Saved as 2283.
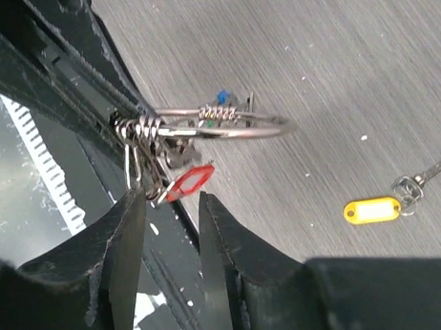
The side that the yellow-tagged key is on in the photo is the right.
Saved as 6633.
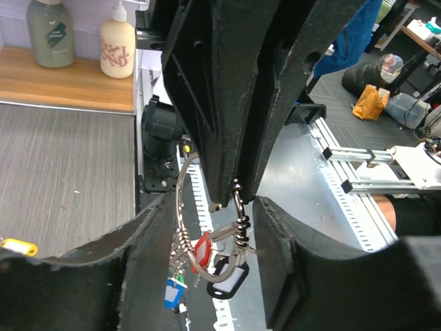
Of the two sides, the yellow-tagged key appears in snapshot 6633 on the left.
